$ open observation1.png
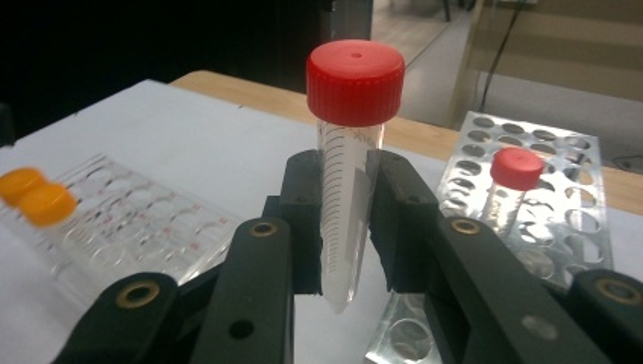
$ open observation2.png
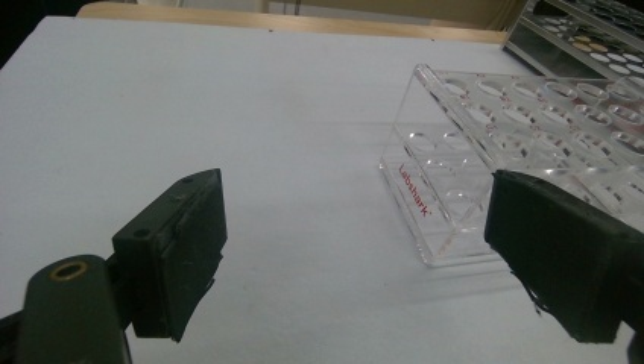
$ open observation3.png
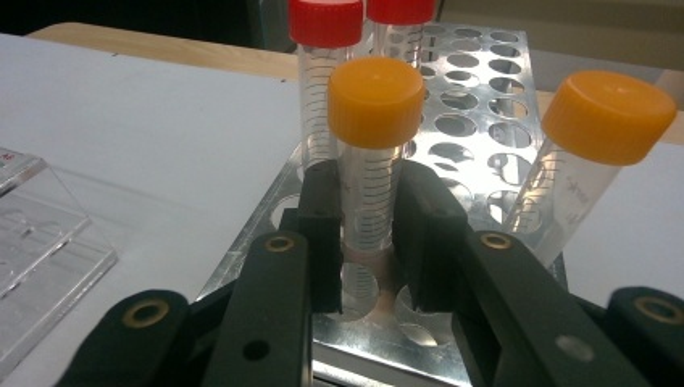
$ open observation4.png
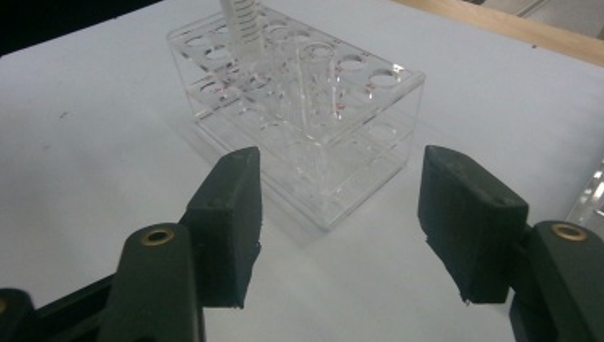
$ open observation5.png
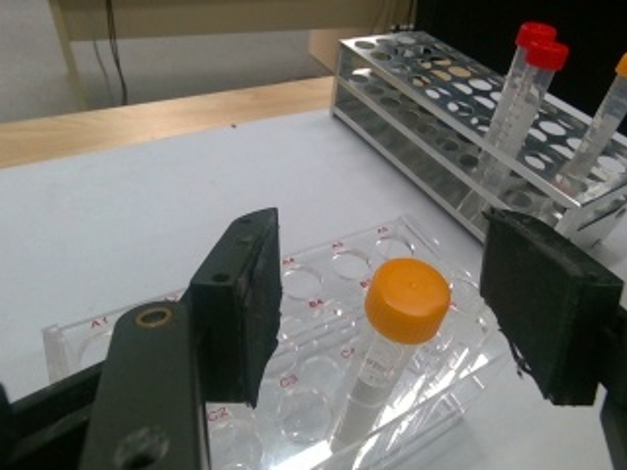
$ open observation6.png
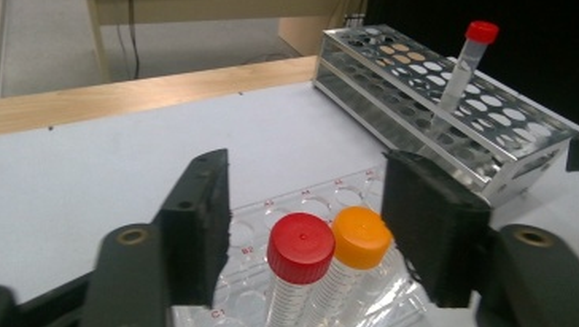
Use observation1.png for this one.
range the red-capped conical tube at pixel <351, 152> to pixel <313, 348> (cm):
18.8
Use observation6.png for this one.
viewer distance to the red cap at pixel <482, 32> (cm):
28.1
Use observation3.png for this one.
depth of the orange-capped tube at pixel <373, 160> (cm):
7.3
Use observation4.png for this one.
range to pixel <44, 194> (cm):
24.9
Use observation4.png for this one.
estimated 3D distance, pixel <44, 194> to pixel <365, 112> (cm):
22.7
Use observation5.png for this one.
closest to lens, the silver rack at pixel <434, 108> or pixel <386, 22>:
silver rack at pixel <434, 108>
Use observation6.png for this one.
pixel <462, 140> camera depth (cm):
29.6
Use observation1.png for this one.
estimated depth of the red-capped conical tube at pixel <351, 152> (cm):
7.4
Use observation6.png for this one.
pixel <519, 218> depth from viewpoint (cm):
32.3
